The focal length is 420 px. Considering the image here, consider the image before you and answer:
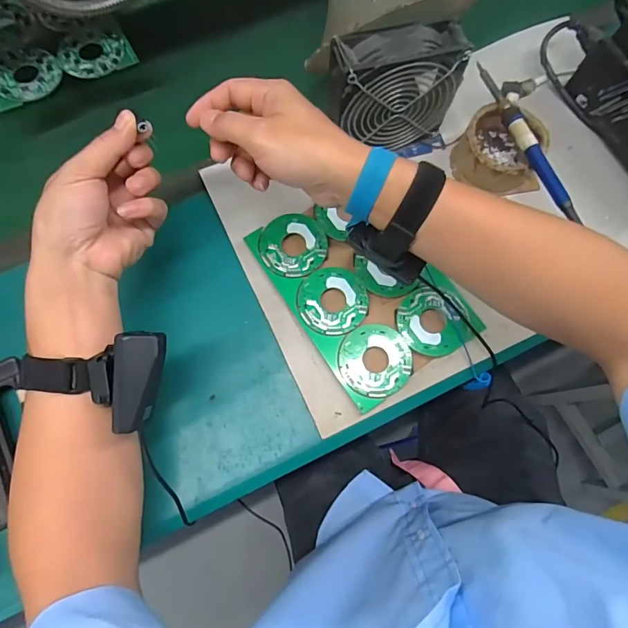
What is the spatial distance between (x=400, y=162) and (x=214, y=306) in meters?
0.228

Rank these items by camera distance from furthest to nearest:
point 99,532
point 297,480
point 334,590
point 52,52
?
point 297,480
point 52,52
point 334,590
point 99,532

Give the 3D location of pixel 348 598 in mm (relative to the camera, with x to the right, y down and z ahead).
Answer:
(28, 230, 337)

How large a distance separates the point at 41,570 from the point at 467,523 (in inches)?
12.47

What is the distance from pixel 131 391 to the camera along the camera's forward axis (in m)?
0.291

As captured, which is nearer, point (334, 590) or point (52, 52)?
point (334, 590)

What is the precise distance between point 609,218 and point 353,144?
1.123 ft

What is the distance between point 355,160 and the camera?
292 mm

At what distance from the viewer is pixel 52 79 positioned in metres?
0.430

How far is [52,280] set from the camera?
11.55 inches

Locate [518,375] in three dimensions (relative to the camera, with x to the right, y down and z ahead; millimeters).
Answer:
(631, 189, 1288)

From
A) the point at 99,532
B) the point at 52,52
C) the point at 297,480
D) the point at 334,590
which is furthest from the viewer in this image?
the point at 297,480

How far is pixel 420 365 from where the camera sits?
1.345ft

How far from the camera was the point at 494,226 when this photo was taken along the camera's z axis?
291 millimetres

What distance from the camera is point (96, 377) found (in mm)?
288

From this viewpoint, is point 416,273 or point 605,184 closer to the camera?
point 416,273

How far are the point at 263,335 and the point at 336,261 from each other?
0.348 feet

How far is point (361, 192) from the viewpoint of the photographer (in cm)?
30.4

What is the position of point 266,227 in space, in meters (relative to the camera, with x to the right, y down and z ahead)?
(-0.049, -0.090, 0.433)

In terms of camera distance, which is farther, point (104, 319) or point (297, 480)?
point (297, 480)

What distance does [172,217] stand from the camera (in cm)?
44.2

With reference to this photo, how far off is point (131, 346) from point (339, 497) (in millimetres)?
388

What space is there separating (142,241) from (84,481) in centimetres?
18.4
